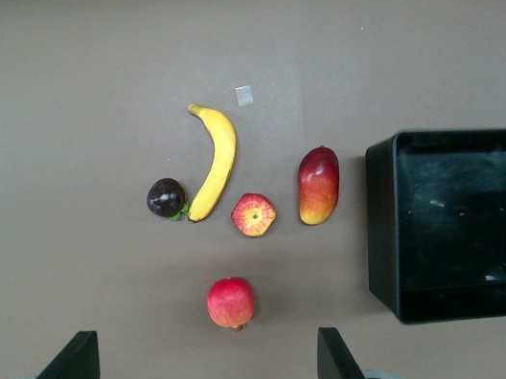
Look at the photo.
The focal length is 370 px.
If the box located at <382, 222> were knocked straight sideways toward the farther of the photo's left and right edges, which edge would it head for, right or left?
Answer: left
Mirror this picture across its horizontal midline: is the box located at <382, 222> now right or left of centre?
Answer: right
